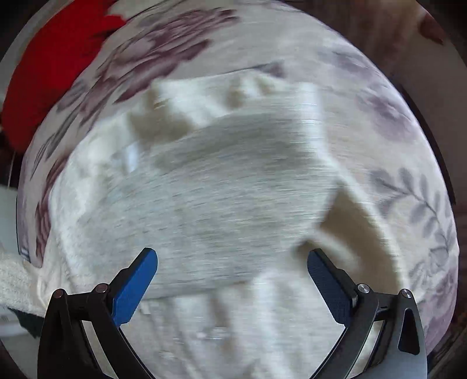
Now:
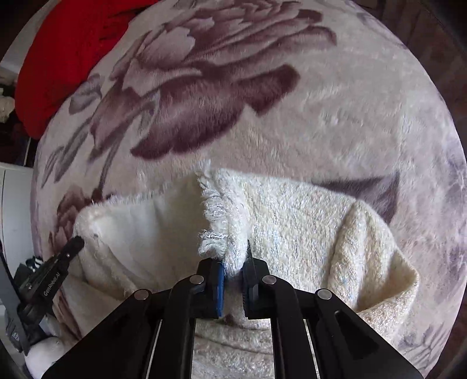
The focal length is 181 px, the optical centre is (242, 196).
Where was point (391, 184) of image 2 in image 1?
[275, 65]
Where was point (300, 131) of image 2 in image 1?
[211, 60]
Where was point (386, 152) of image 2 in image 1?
[270, 54]
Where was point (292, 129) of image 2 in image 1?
[206, 61]
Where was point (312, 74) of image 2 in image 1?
[219, 37]
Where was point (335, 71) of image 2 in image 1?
[234, 32]
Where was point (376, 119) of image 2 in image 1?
[260, 44]
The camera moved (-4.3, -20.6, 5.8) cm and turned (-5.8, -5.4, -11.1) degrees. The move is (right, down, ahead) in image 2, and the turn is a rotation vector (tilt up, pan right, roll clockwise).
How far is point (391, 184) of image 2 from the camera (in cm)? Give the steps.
Same point in image 1: (275, 65)
Lens distortion: too large to triangulate
Estimated depth ≈ 14.9 cm
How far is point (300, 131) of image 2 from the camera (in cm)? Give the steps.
Same point in image 1: (211, 60)
Lens distortion: too large to triangulate
Estimated depth ≈ 17.2 cm
